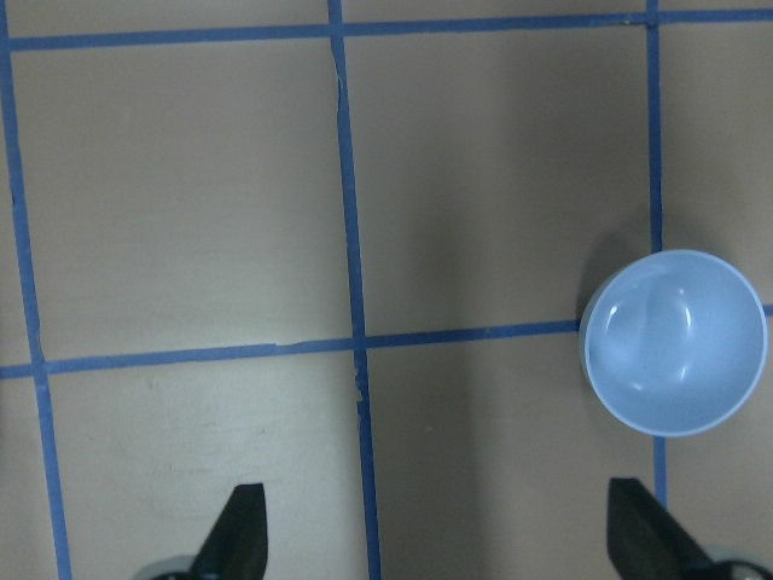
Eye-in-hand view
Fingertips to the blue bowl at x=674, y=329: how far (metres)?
0.360
